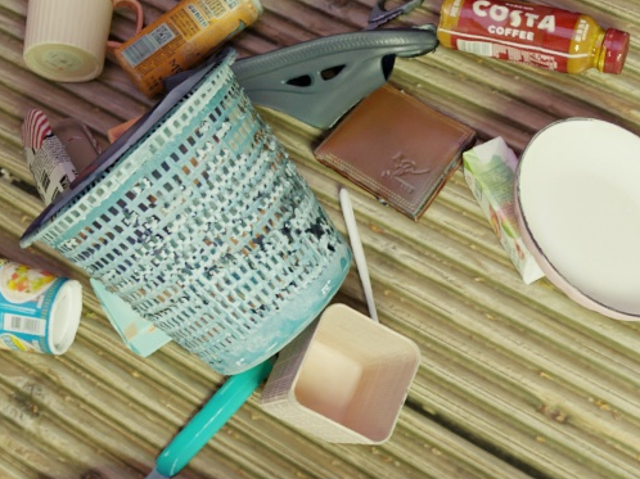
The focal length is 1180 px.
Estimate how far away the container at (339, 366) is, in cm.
96.6
